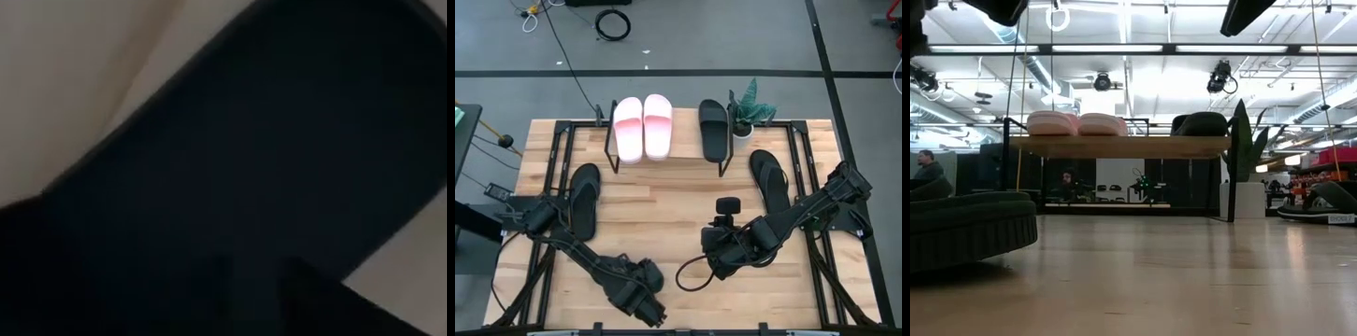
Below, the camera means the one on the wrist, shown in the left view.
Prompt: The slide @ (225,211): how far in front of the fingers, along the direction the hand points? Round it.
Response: 3 centimeters.

